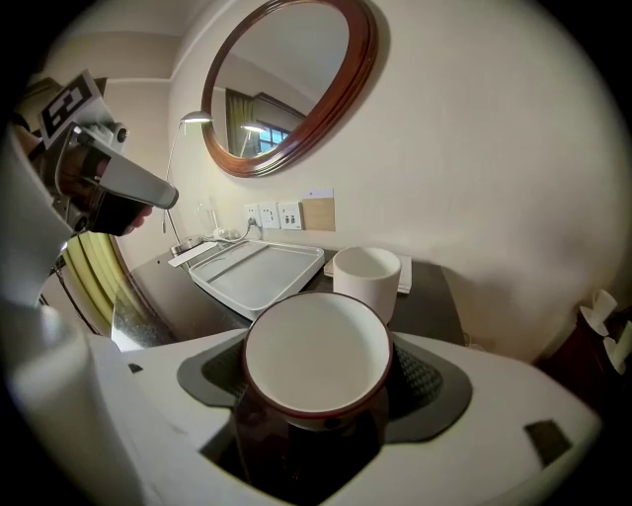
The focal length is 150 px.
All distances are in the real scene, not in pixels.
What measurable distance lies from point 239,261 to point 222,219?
47.5 cm

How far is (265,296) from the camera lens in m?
0.258

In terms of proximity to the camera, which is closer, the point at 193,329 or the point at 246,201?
the point at 193,329

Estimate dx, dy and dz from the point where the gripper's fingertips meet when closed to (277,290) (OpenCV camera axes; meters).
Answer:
(-0.069, 0.011, 0.167)

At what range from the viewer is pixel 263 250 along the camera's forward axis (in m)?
0.437

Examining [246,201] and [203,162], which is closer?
[246,201]

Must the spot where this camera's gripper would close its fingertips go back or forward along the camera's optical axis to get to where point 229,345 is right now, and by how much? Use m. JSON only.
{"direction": "back", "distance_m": 0.034}

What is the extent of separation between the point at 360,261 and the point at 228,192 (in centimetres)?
66.5

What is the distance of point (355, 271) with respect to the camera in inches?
8.37

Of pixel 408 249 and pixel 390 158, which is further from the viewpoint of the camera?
pixel 408 249

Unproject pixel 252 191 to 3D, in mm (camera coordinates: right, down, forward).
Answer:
(-249, -247, 510)

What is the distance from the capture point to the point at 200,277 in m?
0.317

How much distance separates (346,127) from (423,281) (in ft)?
1.274

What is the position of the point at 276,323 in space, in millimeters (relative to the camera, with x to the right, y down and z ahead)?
(-29, 48, 98)

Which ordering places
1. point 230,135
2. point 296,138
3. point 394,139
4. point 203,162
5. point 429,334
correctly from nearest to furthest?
1. point 429,334
2. point 394,139
3. point 296,138
4. point 230,135
5. point 203,162

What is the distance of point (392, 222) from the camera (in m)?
0.335

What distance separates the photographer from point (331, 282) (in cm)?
29.6

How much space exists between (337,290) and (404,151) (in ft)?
1.067

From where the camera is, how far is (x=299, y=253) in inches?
15.65

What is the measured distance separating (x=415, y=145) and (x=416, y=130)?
0.034 meters

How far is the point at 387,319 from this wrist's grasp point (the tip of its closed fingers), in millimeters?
122

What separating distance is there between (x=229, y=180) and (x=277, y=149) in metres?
0.323

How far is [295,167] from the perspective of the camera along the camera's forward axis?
0.393 metres

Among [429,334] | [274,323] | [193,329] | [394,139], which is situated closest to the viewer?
[274,323]

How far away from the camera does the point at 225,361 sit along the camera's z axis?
0.068 m

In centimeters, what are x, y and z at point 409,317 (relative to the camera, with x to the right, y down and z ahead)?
(13.7, 9.2, 19.4)

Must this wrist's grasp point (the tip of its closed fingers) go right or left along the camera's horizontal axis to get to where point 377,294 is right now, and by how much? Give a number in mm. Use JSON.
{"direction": "right", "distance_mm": 69}
